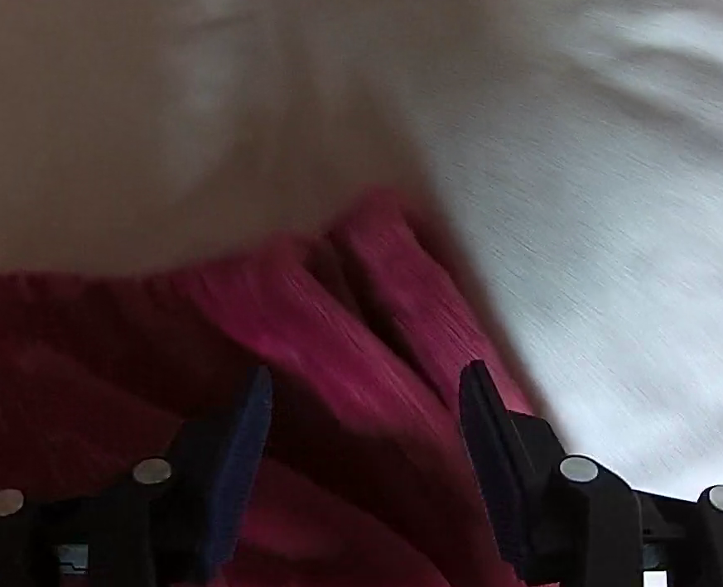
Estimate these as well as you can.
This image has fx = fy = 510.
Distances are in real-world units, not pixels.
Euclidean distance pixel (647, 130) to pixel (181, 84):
24.5 centimeters
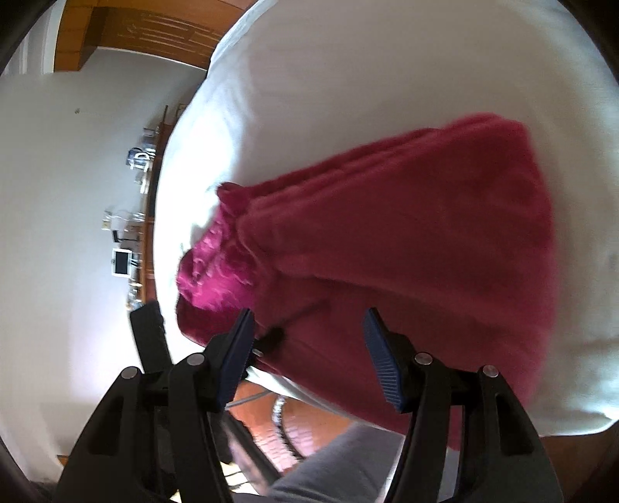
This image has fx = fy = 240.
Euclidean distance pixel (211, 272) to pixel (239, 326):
30.5 centimeters
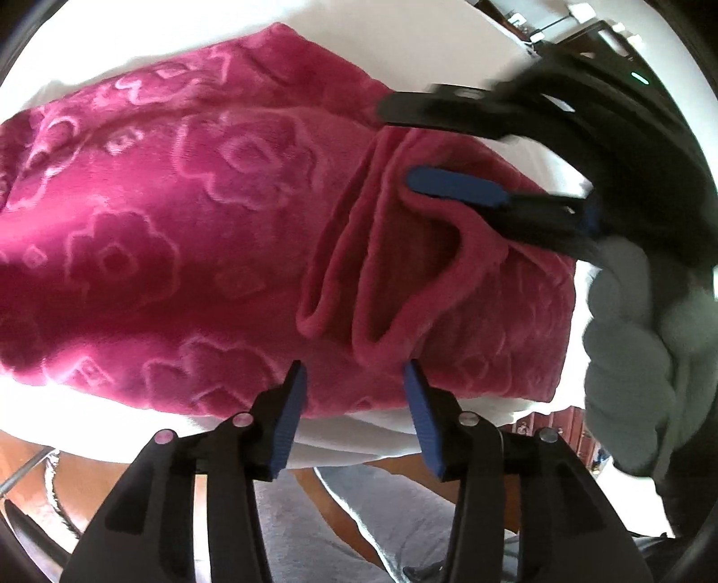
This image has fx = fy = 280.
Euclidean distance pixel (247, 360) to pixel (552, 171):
39.6 centimeters
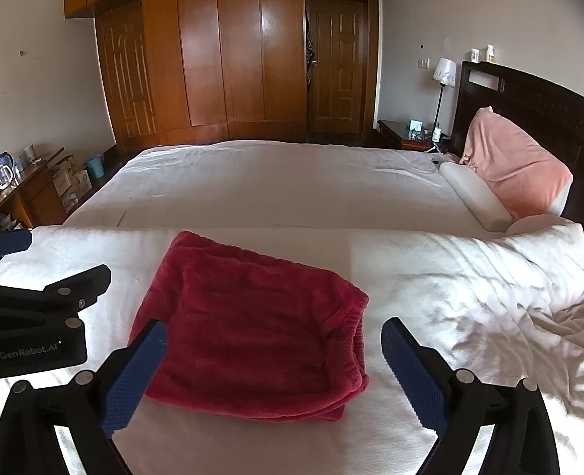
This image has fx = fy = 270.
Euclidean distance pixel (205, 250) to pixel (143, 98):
337.4 centimeters
